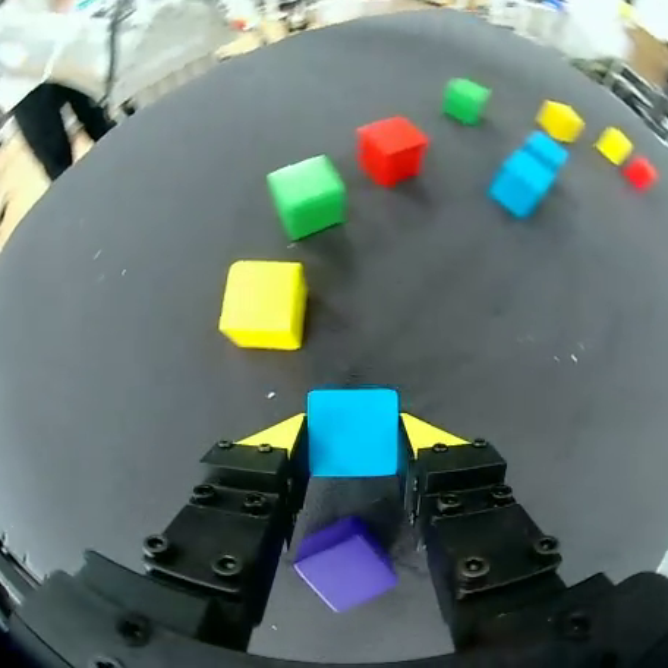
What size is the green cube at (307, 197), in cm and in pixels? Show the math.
True span: about 3.5 cm
Edge pixels: (277, 208), (344, 184)
Span in the image = sqrt((344 - 277)^2 + (208 - 184)^2) = 71 px
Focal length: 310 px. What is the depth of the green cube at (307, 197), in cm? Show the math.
Distance = focal length * true span / span in the image = 310 * 3.5 / 71 = 15.3 cm
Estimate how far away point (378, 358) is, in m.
0.144
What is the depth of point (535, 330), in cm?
15.2
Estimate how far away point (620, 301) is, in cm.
16.3
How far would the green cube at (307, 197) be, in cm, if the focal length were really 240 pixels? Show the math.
Distance = focal length * true span / span in the image = 240 * 3.5 / 71 = 11.8 cm
